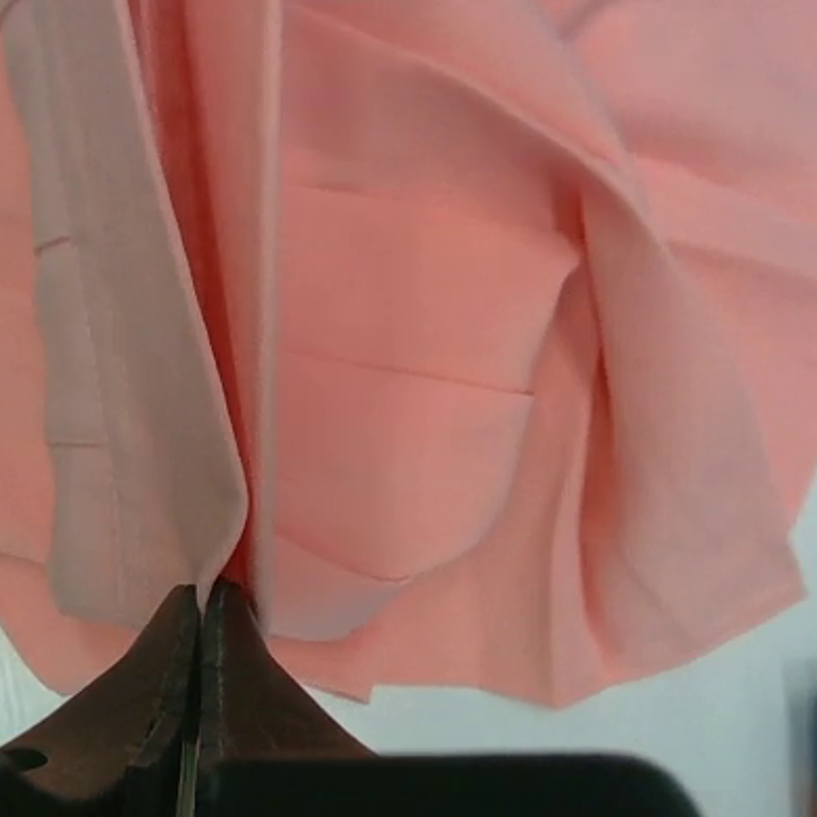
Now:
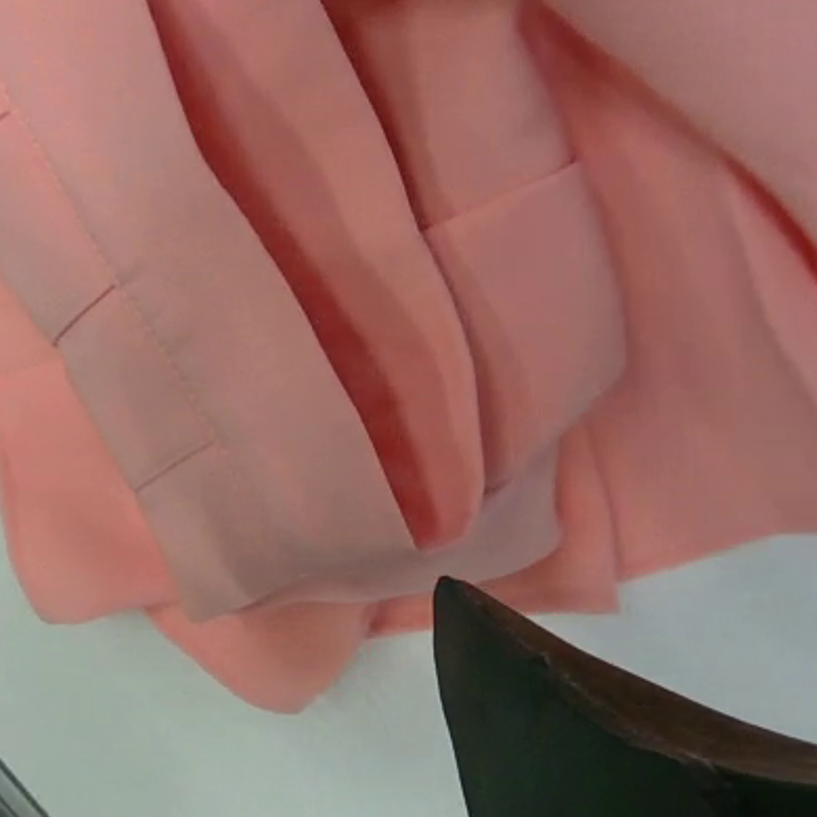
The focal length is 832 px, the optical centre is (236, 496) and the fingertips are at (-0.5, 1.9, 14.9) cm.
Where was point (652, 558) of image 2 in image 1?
[402, 674]
